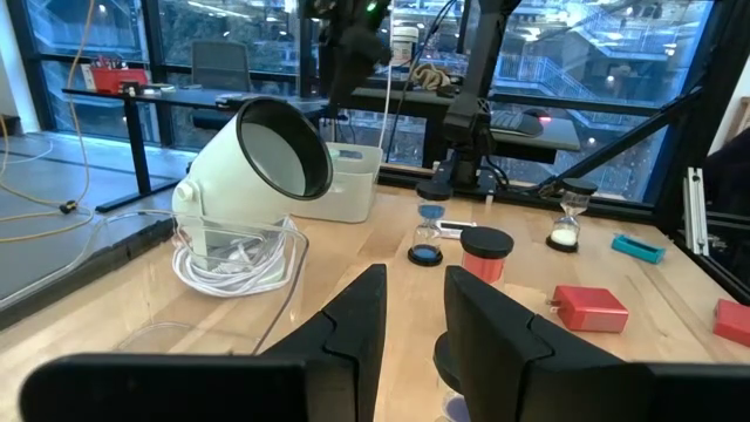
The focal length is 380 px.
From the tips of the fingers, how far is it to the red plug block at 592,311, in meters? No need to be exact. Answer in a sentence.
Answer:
I estimate 0.34 m.
